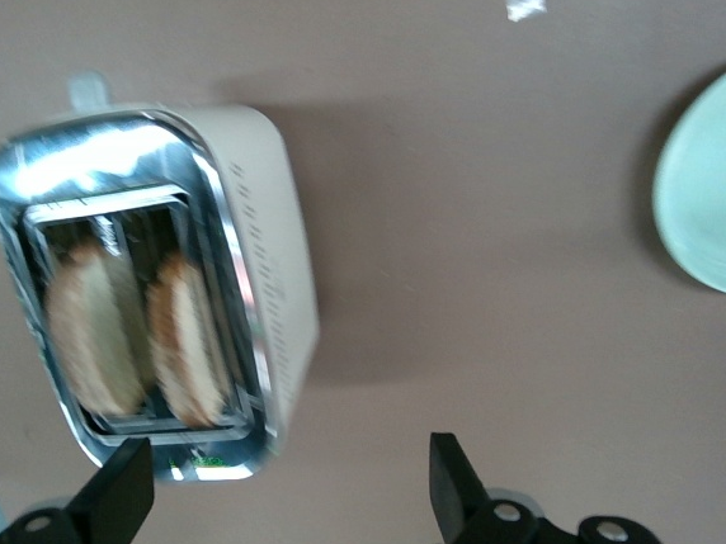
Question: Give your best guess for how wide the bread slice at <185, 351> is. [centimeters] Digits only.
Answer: 4

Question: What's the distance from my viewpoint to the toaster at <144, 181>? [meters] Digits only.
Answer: 0.27

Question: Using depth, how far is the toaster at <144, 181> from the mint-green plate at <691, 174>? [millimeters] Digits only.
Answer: 408

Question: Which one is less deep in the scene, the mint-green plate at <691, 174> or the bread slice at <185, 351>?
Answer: bread slice

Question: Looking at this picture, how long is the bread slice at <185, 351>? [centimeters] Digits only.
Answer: 11

